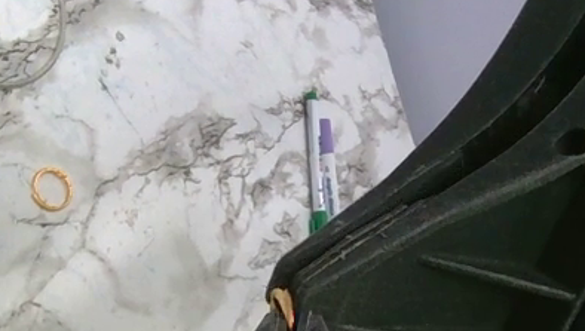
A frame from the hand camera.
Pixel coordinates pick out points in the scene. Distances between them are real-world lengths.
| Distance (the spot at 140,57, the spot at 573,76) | 27.9 centimetres |
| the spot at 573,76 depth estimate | 17.3 centimetres |
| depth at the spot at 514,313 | 17.4 centimetres |
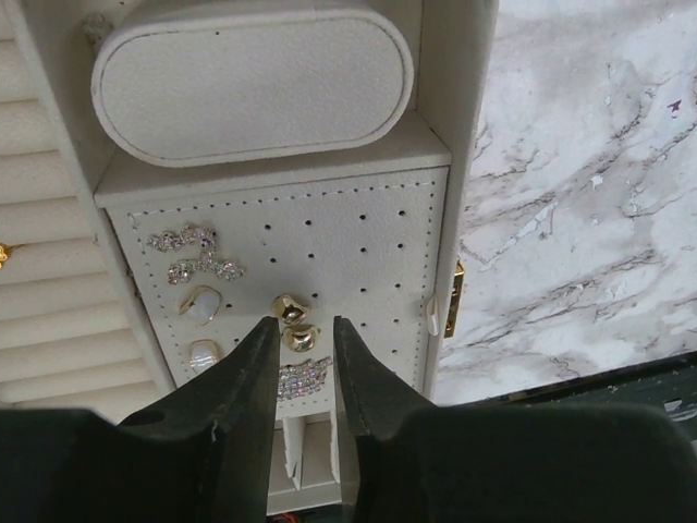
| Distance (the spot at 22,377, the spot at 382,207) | 14.0 centimetres |
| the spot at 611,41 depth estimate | 20.7 centimetres |
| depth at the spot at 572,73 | 21.2 centimetres |
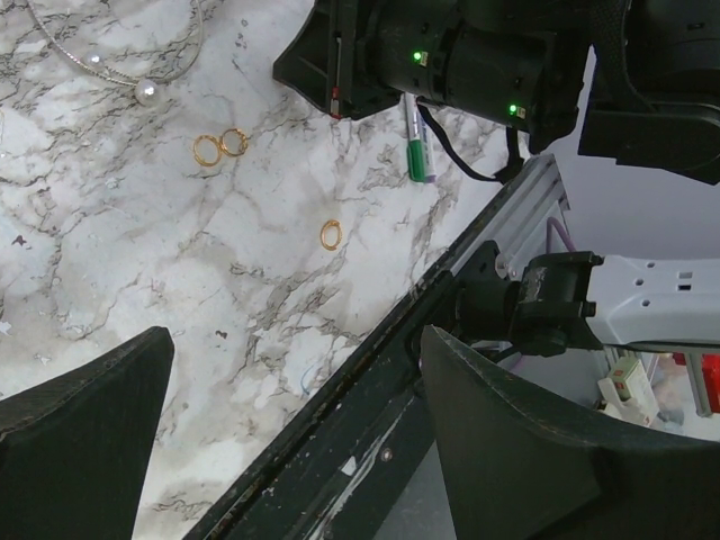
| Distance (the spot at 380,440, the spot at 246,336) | 17.4 centimetres |
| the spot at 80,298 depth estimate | 26.7 centimetres |
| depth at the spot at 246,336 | 34.8 centimetres |
